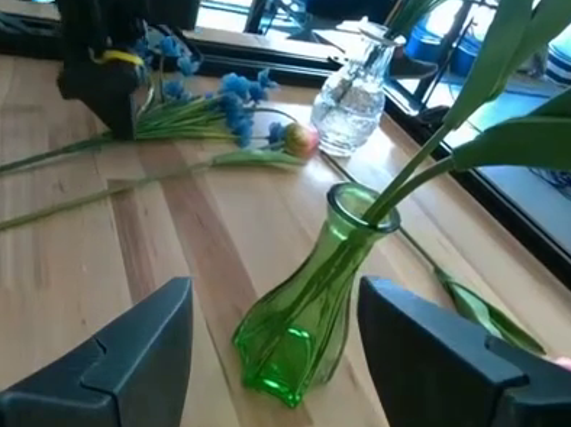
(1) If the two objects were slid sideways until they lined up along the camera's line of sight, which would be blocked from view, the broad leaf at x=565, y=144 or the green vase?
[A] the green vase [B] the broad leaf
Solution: A
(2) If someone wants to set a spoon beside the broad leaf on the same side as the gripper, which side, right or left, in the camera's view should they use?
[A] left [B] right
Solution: A
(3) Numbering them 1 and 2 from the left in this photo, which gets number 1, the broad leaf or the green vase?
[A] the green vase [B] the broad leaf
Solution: A
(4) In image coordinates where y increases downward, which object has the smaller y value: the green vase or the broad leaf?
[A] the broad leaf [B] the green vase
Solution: A
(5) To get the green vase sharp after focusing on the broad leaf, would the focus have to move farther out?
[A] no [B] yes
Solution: B
